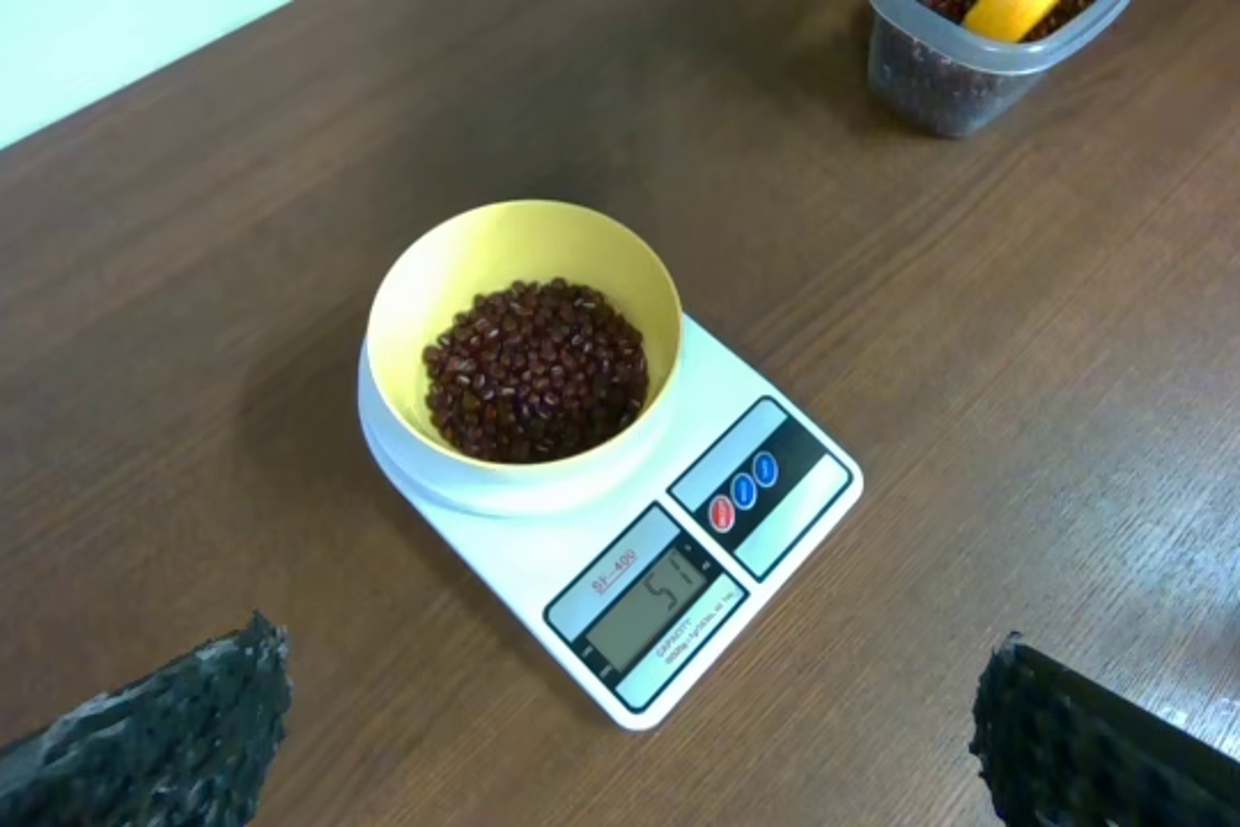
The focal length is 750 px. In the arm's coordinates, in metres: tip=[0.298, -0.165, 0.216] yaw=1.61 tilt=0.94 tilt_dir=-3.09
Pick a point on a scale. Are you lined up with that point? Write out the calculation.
Scale: pixel (639, 575)
Where the gripper would land, going straight down: (642, 762)
Error right in the image: about -0.001 m
Error up in the image: about 0.070 m
Image right, in the arm's axes = (cos(yaw), sin(yaw)) = (cos(1.61), sin(1.61)) = (-0.039, 0.999)
Image up, in the arm's axes = (-sin(yaw), cos(yaw)) = (-0.999, -0.039)
Move = error right * image right + error up * image up = -0.001 * (-0.039, 0.999) + 0.070 * (-0.999, -0.039) = (-0.070, -0.004) m
New position = tip + move = (0.298, -0.165) + (-0.070, -0.004) = (0.228, -0.169) m
Length of the move = sqrt((-0.070)^2 + (-0.004)^2) = 0.070 m
Lined up (within 0.02 m)? 0.070 >= 0.02, so no
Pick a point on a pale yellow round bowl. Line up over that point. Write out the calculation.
Pale yellow round bowl: pixel (517, 240)
Where the gripper would land, going straight down: (642, 762)
Error right in the image: about -0.055 m
Error up in the image: about 0.200 m
Image right, in the arm's axes = (cos(yaw), sin(yaw)) = (cos(1.61), sin(1.61)) = (-0.039, 0.999)
Image up, in the arm's axes = (-sin(yaw), cos(yaw)) = (-0.999, -0.039)
Move = error right * image right + error up * image up = -0.055 * (-0.039, 0.999) + 0.200 * (-0.999, -0.039) = (-0.198, -0.063) m
New position = tip + move = (0.298, -0.165) + (-0.198, -0.063) = (0.100, -0.228) m
Length of the move = sqrt((-0.198)^2 + (-0.063)^2) = 0.208 m
Already lined up (within 0.02 m)? 0.208 >= 0.02, so no
